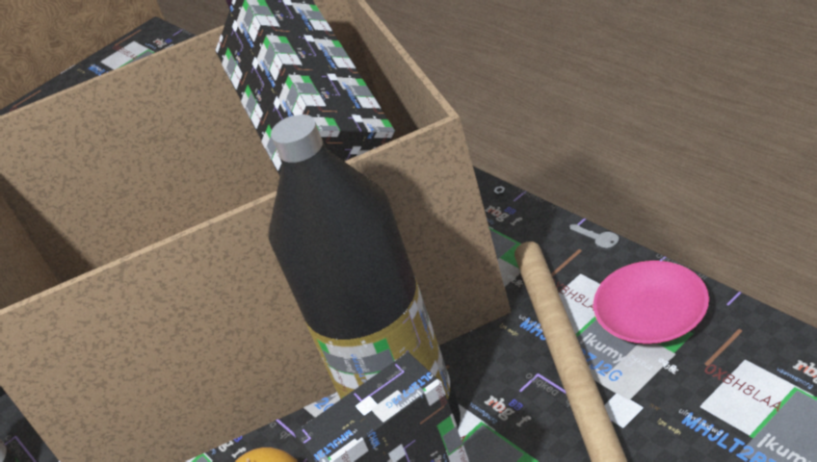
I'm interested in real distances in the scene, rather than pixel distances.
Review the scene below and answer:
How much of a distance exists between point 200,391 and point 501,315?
0.272 m

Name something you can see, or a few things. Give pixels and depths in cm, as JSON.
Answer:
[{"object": "bottle", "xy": [347, 264], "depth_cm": 69.1}, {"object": "key", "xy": [599, 239], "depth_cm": 97.1}]

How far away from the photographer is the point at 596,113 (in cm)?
242.7

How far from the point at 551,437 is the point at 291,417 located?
0.232 meters

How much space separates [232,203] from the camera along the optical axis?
111.8 centimetres

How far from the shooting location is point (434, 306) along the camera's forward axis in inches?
35.31

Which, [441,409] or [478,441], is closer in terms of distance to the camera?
[441,409]

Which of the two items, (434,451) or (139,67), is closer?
(434,451)

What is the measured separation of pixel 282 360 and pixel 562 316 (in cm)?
24.0

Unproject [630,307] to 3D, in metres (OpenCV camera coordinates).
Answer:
(0.193, 0.066, 0.897)

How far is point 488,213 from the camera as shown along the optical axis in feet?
3.423

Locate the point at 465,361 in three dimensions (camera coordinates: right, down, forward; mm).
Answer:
(50, 114, 903)

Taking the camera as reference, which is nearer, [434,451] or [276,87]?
[434,451]

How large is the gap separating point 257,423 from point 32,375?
0.200 m

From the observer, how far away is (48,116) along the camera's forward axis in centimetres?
99.2

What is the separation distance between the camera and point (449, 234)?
2.810 ft

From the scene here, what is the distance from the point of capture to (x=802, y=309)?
1.847 m

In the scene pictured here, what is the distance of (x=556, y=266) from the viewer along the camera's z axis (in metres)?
0.963
